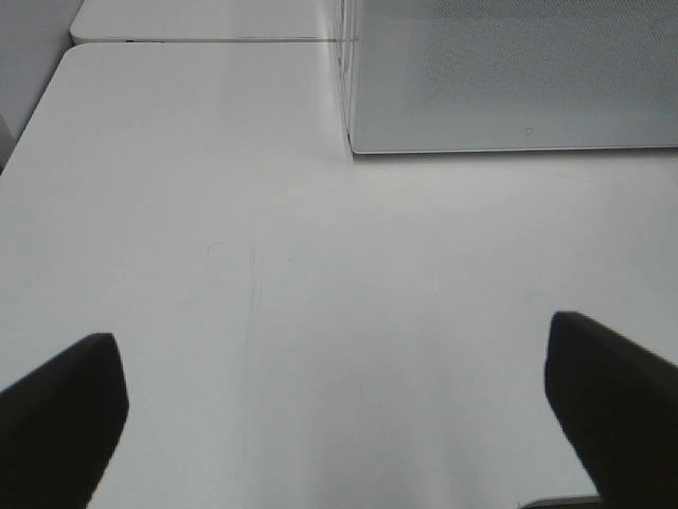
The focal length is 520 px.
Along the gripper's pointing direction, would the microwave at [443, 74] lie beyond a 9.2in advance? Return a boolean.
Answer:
true
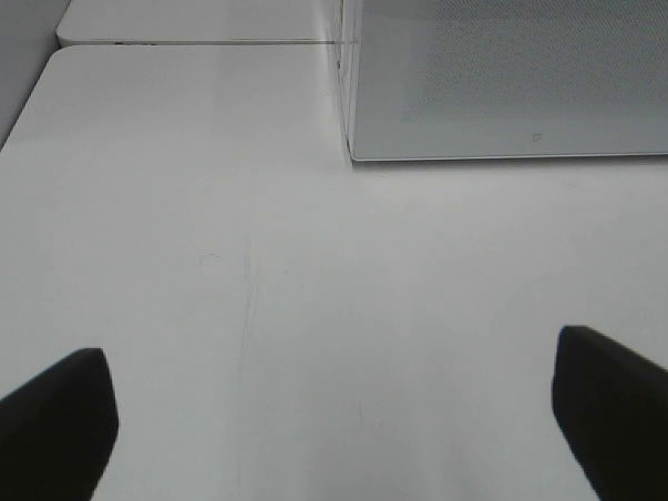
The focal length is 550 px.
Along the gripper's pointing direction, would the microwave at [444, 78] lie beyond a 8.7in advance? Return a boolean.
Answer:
true
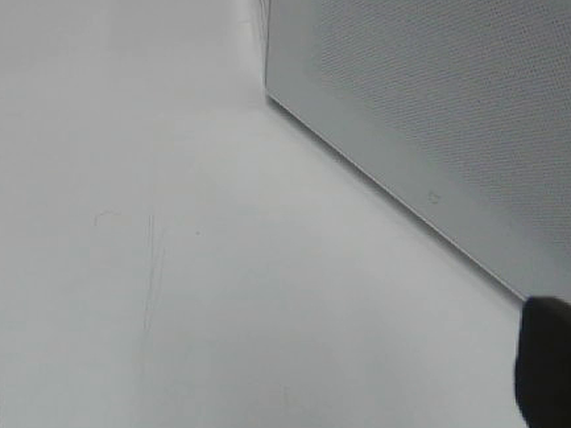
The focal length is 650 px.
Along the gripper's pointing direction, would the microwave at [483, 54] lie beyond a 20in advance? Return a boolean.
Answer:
false
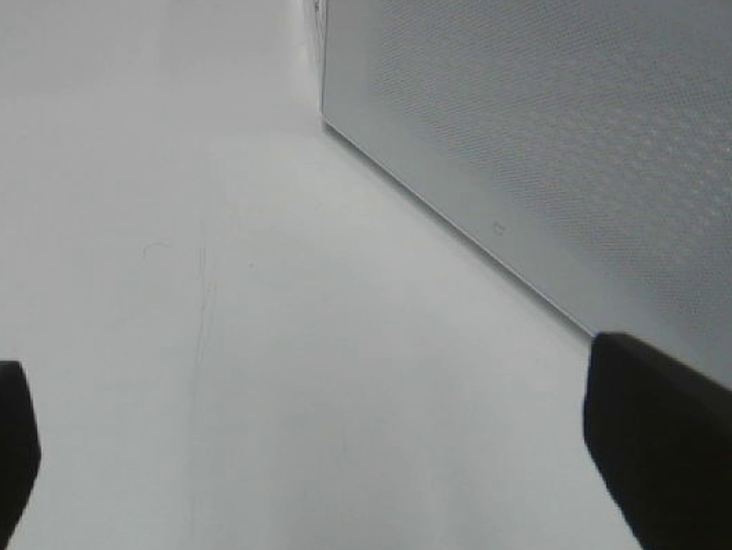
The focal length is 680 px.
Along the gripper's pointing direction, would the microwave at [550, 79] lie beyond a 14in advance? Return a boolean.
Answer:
false
